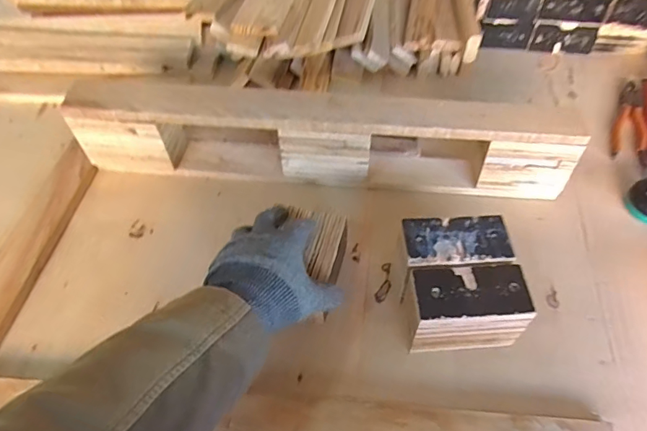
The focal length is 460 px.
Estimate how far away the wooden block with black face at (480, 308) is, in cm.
50.9
